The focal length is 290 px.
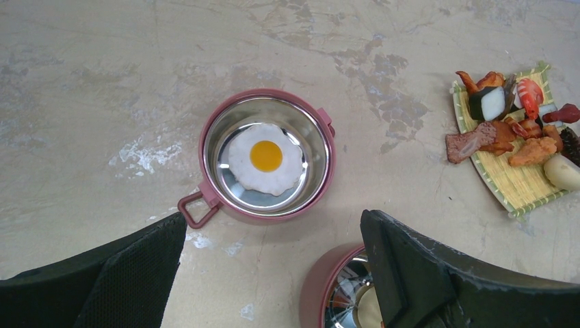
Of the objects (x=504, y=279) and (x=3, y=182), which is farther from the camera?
(x=3, y=182)

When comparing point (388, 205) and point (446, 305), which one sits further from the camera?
point (388, 205)

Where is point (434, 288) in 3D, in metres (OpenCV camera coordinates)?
(0.037, 0.033, 0.078)

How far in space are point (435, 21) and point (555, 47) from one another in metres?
0.26

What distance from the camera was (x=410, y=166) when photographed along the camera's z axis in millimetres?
417

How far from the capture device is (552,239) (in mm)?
439

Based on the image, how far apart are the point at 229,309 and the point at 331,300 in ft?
0.41

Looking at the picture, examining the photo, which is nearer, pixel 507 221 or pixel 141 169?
pixel 141 169

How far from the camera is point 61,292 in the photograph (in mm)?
64

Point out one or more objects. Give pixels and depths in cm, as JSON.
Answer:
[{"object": "egg bowl", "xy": [327, 146], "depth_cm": 33.1}]

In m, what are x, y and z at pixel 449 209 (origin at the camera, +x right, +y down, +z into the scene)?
(0.219, 0.060, 0.412)

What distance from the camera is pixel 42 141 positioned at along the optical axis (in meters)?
0.32

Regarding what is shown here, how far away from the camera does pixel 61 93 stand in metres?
0.34

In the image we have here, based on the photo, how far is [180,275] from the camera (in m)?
0.32

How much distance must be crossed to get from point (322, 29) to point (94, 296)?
1.503ft

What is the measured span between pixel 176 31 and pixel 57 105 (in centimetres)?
17.1

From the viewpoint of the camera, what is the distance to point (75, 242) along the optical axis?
0.30 m

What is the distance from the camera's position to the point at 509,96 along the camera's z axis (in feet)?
1.46
